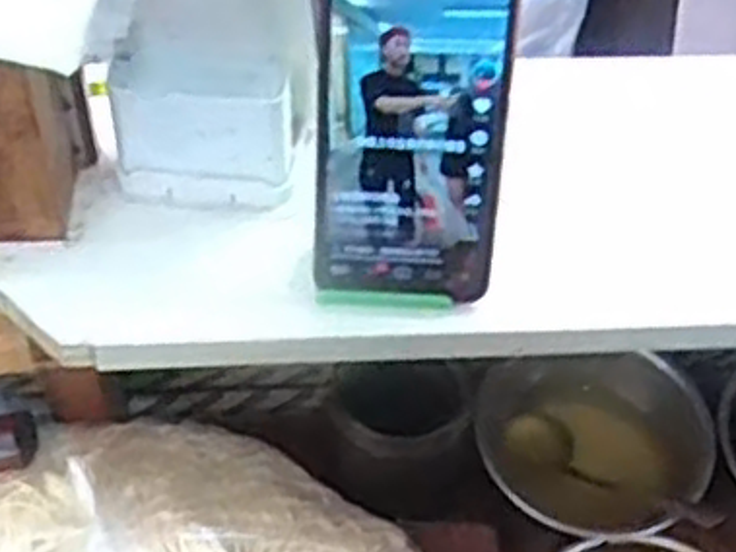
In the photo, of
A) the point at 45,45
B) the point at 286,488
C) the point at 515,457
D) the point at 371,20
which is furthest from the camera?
the point at 515,457

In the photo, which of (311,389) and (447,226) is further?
(311,389)

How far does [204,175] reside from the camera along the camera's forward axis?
550mm

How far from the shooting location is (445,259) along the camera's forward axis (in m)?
0.508

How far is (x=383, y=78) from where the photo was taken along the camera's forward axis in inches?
18.45

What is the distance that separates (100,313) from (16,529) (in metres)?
0.129

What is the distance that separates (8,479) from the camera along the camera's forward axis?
60.0 centimetres

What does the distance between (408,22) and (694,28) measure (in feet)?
6.560

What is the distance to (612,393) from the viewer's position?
0.724 m

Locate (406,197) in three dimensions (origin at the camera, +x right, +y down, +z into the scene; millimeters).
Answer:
(16, -33, 496)

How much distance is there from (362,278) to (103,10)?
181mm

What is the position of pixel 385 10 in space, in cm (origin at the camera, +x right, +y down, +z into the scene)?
(0.7, -10.2, 45.6)

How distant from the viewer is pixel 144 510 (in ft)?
1.862

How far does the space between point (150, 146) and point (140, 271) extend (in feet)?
0.188

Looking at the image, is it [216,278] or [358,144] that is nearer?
[358,144]

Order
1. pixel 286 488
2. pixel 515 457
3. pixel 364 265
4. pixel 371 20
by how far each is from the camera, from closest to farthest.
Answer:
pixel 371 20, pixel 364 265, pixel 286 488, pixel 515 457

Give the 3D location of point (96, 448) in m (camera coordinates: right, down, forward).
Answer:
(-0.137, 0.087, 0.606)

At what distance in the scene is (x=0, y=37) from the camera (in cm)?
37.0

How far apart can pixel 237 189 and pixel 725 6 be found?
190.8 cm

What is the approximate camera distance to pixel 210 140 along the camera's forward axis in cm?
53.9

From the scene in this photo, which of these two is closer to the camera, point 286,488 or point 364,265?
point 364,265

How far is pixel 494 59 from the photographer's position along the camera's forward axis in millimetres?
462

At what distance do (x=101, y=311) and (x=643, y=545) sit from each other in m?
0.312
